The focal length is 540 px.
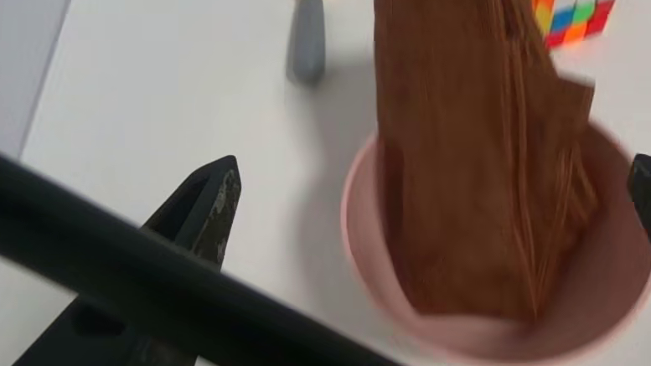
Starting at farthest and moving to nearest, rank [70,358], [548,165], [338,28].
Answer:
[338,28], [548,165], [70,358]

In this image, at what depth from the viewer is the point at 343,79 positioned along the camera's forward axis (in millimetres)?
397

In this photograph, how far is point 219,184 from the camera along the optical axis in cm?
11.1

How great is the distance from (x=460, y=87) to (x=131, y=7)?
32.7 cm

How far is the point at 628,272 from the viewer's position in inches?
9.15

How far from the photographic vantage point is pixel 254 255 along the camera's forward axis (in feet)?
1.105

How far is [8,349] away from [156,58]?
0.225 m

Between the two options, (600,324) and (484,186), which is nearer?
(600,324)

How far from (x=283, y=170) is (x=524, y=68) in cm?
17.4

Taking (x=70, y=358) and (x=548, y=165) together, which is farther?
(x=548, y=165)

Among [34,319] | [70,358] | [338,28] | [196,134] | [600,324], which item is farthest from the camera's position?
[338,28]

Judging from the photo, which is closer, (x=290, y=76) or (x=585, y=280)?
(x=585, y=280)

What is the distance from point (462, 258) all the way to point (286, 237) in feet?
0.394

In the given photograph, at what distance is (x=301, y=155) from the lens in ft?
1.211

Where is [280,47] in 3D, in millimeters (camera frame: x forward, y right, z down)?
(423, -33, -104)

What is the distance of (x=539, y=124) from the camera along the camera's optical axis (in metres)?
0.243

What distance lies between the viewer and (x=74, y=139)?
0.406 m

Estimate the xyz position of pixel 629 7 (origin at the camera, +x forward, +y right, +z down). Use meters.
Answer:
(0.391, 0.235, -0.136)

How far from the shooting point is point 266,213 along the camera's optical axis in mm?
350

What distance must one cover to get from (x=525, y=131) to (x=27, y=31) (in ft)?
1.231

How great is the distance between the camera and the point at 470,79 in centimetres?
25.4

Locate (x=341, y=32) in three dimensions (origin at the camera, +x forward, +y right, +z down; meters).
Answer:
(0.422, 0.014, -0.117)

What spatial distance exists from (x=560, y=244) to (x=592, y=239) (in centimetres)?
1.7
